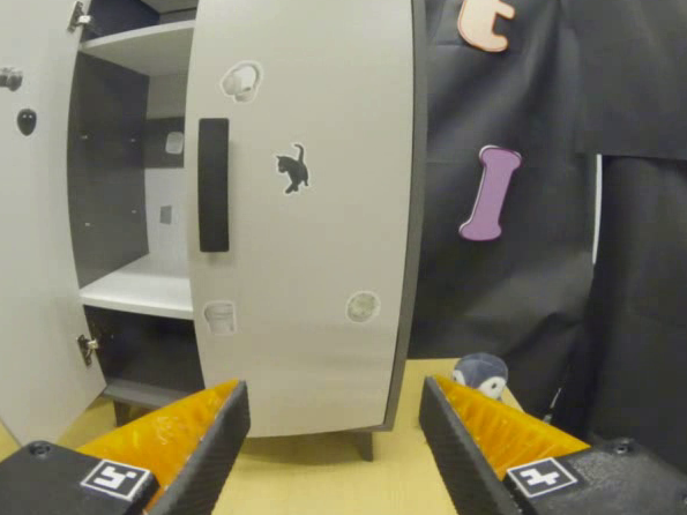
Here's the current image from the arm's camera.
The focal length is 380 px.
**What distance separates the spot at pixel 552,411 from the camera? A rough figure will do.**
Approximately 109 cm.

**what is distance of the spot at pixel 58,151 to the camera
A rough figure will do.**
Approximately 41 cm.

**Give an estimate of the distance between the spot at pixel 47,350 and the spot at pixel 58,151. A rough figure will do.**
Approximately 34 cm.

